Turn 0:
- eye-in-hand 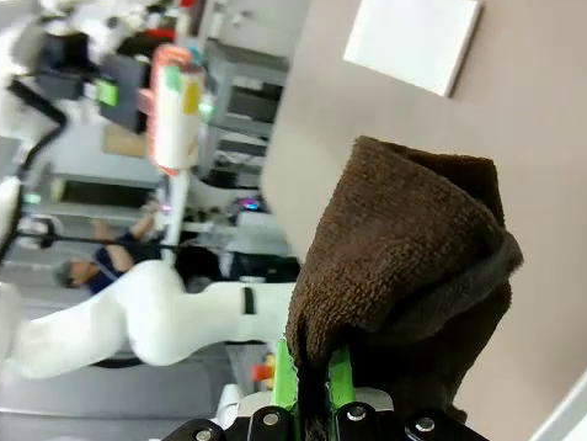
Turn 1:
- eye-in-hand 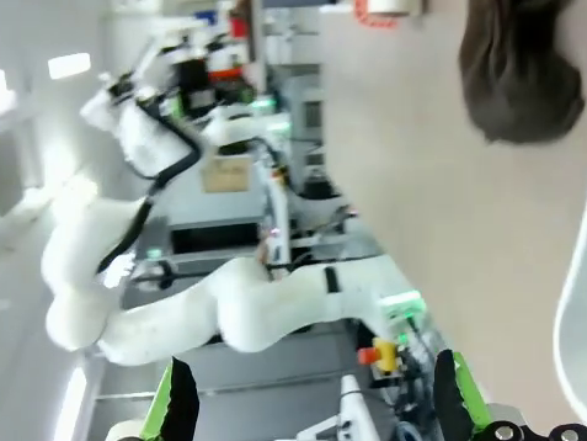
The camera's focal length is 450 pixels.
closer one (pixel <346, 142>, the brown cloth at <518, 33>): The brown cloth at <518, 33>
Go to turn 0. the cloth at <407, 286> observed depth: 11 centimetres
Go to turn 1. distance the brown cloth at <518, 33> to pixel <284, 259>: 218 centimetres
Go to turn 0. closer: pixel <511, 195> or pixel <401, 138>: Pixel <511, 195>
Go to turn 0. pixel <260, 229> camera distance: 231 centimetres
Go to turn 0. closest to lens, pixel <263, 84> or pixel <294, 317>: Pixel <294, 317>
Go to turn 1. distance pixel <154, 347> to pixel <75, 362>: 312 centimetres
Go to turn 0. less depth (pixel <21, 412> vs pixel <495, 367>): Pixel <495, 367>
